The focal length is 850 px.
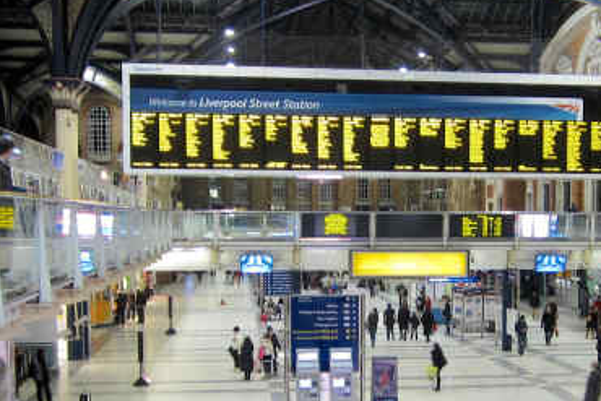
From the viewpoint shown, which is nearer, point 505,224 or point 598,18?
point 505,224

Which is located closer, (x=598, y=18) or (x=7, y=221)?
(x=7, y=221)

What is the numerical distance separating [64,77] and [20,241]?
17.3 meters

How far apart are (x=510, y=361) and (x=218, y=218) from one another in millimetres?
10175

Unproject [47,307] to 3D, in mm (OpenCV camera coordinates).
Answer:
(-2361, 1026, 8288)

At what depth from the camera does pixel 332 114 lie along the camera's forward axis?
1954 cm

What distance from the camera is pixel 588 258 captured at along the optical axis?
22.6 metres

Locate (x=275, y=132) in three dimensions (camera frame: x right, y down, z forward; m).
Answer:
(-0.53, -1.53, 19.55)

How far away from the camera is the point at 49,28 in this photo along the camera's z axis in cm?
2497

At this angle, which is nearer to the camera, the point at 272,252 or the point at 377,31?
the point at 272,252

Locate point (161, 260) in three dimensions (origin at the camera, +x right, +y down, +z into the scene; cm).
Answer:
(-322, 144, 2040)

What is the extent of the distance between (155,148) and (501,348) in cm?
1481

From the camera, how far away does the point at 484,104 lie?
771 inches

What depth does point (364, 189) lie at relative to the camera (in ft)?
232

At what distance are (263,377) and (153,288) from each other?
3105 cm

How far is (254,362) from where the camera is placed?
24.6m

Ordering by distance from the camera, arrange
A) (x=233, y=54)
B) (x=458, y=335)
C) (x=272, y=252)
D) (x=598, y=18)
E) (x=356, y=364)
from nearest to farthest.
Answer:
(x=356, y=364), (x=272, y=252), (x=458, y=335), (x=598, y=18), (x=233, y=54)

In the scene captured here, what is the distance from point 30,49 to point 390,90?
26.6 metres

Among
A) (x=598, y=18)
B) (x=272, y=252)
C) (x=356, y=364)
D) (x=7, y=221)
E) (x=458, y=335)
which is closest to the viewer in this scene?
(x=7, y=221)

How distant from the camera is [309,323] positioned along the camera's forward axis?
1891 cm

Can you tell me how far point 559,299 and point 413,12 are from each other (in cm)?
1696

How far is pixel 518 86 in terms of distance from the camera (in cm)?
1984

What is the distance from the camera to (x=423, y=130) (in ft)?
64.3
